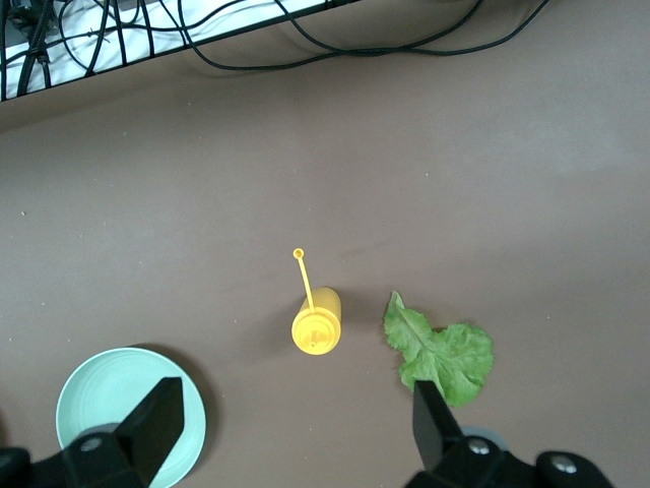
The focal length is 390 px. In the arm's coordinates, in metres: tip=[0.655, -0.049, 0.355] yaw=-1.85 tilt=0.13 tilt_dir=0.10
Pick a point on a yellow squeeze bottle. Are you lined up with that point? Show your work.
Yellow squeeze bottle: pixel (317, 322)
Spot straight below the gripper: (326, 304)
Error right in the picture ~ -0.007 m
Error up in the picture ~ -0.012 m
Picture right, in the arm's axes = (cos(yaw), sin(yaw)) = (cos(-1.85), sin(-1.85)) = (-0.276, -0.961)
Picture up, in the arm's axes = (-sin(yaw), cos(yaw)) = (0.961, -0.276)
Move = error right * picture right + error up * picture up = -0.007 * (-0.276, -0.961) + (-0.012) * (0.961, -0.276) = (-0.010, 0.010) m
Target = tip + move = (0.655, -0.049) + (-0.010, 0.010) = (0.645, -0.039) m
Length of the move = sqrt((-0.010)**2 + 0.010**2) = 0.014 m
Lined up (within 0.02 m)? 0.014 < 0.02, so yes
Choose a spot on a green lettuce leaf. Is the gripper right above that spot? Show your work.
Green lettuce leaf: pixel (454, 358)
Spot straight below the gripper: (326, 304)
Error right in the picture ~ 0.159 m
Error up in the picture ~ -0.087 m
Picture right, in the arm's axes = (cos(yaw), sin(yaw)) = (cos(-1.85), sin(-1.85)) = (-0.276, -0.961)
Picture up, in the arm's axes = (-sin(yaw), cos(yaw)) = (0.961, -0.276)
Move = error right * picture right + error up * picture up = 0.159 * (-0.276, -0.961) + (-0.087) * (0.961, -0.276) = (-0.127, -0.129) m
Target = tip + move = (0.655, -0.049) + (-0.127, -0.129) = (0.528, -0.178) m
Length of the move = sqrt((-0.127)**2 + (-0.129)**2) = 0.181 m
Lined up (within 0.02 m)? 0.181 >= 0.02, so no
